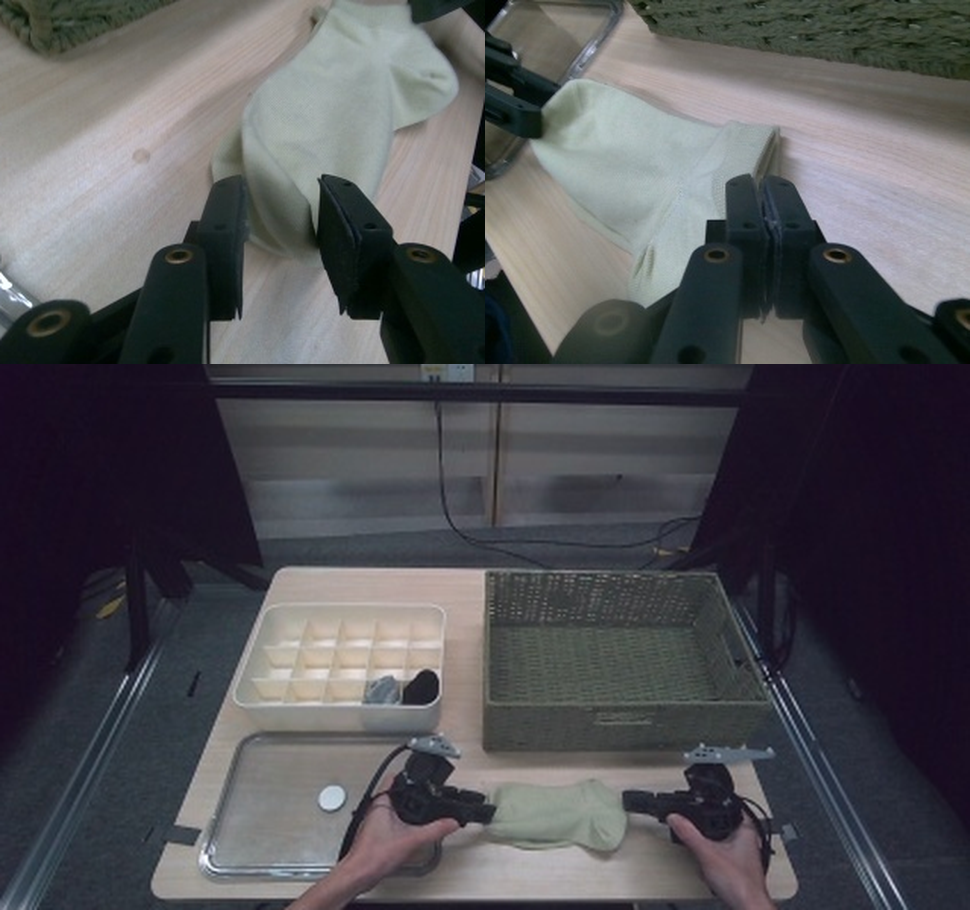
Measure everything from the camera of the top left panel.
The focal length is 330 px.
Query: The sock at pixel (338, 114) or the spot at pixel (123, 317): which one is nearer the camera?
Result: The spot at pixel (123, 317) is closer.
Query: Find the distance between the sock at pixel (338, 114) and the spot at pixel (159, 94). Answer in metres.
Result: Looks like 0.087 m.
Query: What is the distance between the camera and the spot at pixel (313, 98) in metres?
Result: About 0.165 m.
